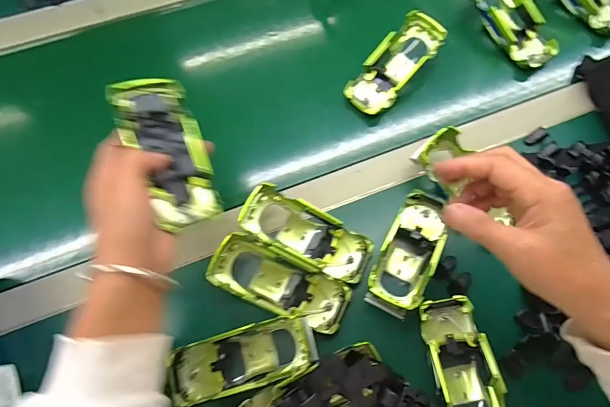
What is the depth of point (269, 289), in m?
0.343
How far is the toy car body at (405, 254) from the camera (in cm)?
37.4
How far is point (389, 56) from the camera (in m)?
0.434
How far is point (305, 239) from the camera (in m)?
0.356
